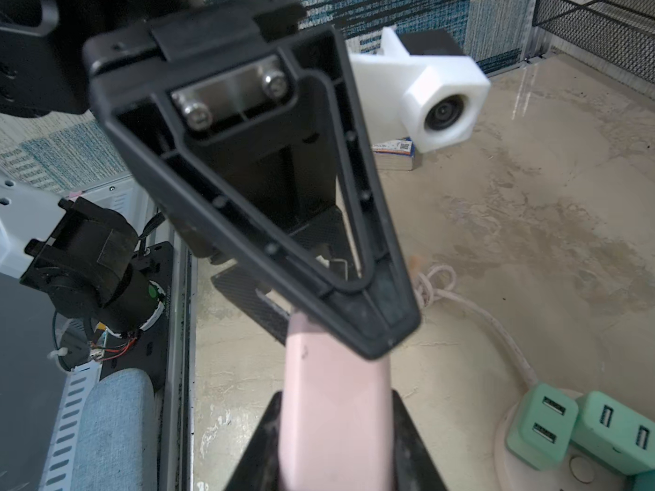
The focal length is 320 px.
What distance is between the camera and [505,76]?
560 mm

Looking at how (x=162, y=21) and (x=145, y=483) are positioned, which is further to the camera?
(x=145, y=483)

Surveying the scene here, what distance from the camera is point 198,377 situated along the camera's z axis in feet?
1.13

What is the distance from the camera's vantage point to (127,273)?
352 millimetres

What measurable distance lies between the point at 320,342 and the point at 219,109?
0.200 feet

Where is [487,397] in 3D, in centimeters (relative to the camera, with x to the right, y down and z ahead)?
(14.1, 12.5, 28.0)

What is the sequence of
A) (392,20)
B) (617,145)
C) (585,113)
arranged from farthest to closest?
(392,20), (585,113), (617,145)

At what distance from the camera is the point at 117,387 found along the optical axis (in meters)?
0.31

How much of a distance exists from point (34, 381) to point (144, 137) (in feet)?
1.47

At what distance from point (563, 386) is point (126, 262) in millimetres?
425

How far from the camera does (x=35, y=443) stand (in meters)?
0.33

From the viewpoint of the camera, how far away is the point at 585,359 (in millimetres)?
282

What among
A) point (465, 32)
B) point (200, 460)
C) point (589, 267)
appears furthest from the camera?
point (465, 32)

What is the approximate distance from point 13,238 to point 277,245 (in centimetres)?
30.2

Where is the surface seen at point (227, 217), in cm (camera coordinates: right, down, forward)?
(-2.4, -0.6, 7.5)

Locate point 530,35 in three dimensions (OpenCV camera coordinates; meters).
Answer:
(0.409, -0.397, 0.615)

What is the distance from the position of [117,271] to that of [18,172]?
421 millimetres

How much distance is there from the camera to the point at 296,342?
0.257 ft

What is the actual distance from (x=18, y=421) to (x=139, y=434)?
175 mm

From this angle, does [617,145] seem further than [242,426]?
Yes

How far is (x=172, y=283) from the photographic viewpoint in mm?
424

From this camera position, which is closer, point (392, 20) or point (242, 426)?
point (242, 426)

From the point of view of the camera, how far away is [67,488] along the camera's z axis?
302mm
